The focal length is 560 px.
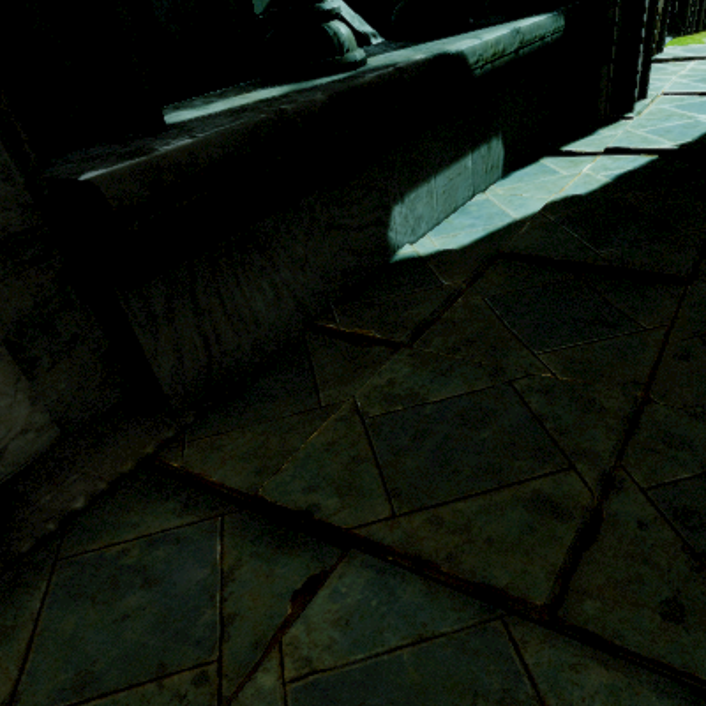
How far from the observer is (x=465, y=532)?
1.22 meters

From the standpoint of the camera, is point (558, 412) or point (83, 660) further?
point (558, 412)

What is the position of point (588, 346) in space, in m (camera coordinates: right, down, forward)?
(0.79, -0.02, 1.83)

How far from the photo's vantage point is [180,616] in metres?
1.26

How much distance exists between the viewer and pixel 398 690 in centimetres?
98

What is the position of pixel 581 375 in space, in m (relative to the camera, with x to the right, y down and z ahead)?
(0.71, 0.07, 1.69)

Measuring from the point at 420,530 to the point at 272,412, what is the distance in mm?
719

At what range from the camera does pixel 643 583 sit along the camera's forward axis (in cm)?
105

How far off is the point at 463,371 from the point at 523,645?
3.01ft

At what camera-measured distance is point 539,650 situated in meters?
0.99

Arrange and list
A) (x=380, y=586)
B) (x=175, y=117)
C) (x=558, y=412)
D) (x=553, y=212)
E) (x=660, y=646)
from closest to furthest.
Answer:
(x=660, y=646), (x=380, y=586), (x=558, y=412), (x=175, y=117), (x=553, y=212)

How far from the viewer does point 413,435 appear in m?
1.55

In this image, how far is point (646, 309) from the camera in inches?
78.1

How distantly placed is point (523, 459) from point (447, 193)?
6.30ft

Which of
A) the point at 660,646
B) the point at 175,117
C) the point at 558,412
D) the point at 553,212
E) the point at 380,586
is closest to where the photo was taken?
the point at 660,646

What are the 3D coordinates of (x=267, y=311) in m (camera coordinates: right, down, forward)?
(-0.29, -0.13, 2.07)

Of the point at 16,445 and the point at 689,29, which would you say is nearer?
the point at 16,445

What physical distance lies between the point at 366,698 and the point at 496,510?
501 mm

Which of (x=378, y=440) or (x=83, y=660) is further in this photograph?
(x=378, y=440)

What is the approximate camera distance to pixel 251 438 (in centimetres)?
171

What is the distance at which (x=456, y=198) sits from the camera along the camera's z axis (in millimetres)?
3071

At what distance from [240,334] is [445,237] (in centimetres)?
128

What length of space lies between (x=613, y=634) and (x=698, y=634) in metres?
0.15
